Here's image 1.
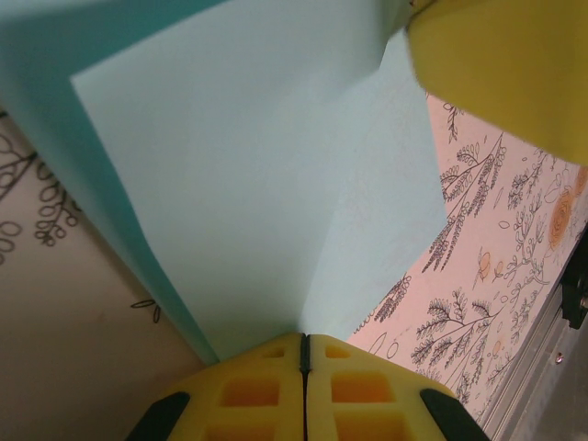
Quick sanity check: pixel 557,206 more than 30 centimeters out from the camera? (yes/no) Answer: No.
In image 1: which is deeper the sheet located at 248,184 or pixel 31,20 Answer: The sheet located at 248,184.
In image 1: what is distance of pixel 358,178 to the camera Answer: 9.6 centimeters.
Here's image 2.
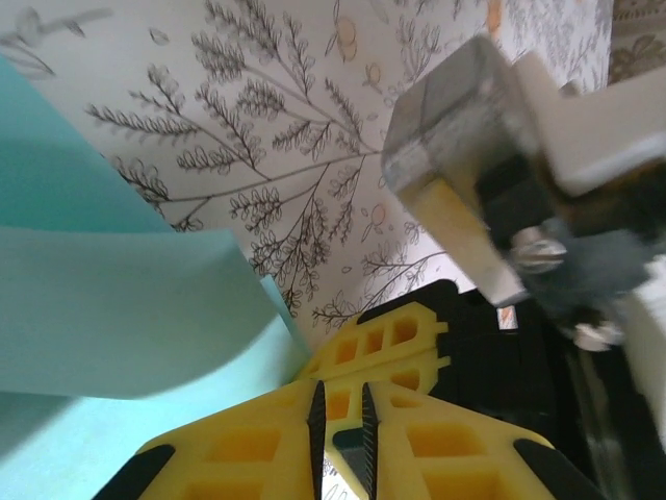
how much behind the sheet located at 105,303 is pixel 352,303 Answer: 7.6 centimeters.
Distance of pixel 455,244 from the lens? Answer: 7.0 centimeters.
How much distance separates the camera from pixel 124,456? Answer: 10.4 centimeters.
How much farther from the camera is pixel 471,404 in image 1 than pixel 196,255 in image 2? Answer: 8.8 centimeters.
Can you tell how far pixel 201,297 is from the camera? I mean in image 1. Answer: 7.3 centimeters.
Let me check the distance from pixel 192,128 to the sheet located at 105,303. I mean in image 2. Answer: 4.8 centimeters.
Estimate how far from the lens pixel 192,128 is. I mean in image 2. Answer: 10.4 centimeters.
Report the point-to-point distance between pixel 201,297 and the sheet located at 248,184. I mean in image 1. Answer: 2.5 centimeters.
